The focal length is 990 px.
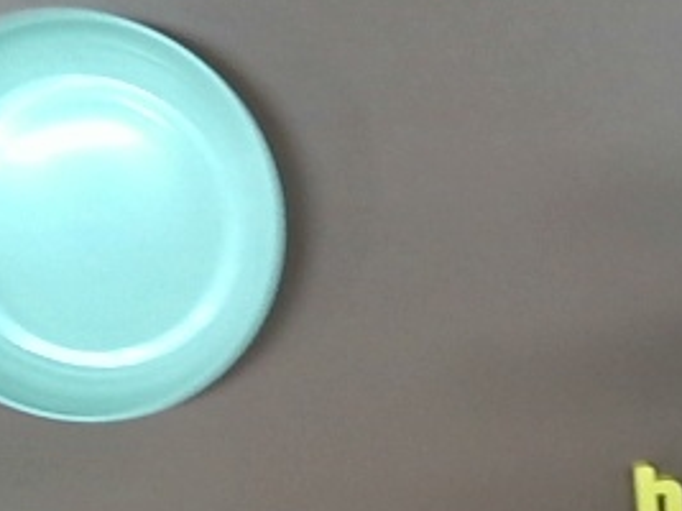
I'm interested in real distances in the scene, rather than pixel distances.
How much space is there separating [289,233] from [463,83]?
114 millimetres

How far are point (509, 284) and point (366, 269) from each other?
73 mm

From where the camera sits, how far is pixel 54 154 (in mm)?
501

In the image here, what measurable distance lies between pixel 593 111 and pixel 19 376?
318 millimetres

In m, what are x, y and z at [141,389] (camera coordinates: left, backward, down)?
(0.100, -0.504, 0.068)

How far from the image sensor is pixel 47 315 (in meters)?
0.513

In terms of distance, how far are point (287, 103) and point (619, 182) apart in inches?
6.69

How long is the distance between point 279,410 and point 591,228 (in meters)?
0.186

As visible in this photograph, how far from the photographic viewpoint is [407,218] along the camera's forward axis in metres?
0.500

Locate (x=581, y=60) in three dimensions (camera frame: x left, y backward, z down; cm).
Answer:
(-11.8, -48.4, -9.5)

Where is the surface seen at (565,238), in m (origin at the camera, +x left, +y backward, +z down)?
(-0.114, -0.497, -0.008)

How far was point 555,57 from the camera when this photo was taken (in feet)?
1.590

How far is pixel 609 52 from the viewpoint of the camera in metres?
0.483

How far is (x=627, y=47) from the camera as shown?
18.98 inches

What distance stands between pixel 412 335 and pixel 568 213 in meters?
0.101

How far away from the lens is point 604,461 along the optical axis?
0.513 m

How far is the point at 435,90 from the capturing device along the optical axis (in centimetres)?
49.1

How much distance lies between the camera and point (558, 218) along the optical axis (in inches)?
19.51
